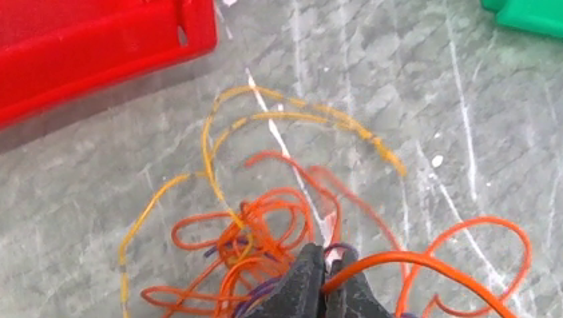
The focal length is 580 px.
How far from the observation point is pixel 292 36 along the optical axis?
1.025 ft

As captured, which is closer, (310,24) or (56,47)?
(56,47)

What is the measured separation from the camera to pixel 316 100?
1.008 feet

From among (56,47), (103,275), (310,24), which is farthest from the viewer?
(310,24)

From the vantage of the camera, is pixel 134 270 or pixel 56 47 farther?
pixel 134 270

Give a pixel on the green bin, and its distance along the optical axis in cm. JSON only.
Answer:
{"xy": [540, 7], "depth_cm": 33.4}

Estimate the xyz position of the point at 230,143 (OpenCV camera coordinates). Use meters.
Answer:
(-0.023, -0.007, 0.284)

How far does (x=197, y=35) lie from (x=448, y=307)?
0.19 metres

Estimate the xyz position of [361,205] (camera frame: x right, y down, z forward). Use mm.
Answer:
(43, 24, 300)

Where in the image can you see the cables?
(240, 241)

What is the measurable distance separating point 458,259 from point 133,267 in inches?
6.77

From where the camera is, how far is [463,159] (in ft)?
1.09

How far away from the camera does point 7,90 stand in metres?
0.22

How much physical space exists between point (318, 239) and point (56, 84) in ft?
0.44

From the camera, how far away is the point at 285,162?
0.29 m

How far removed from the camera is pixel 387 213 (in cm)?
30.4

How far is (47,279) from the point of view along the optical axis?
0.24 metres

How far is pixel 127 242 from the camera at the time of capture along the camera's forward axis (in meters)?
0.26

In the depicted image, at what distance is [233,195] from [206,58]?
0.227 feet
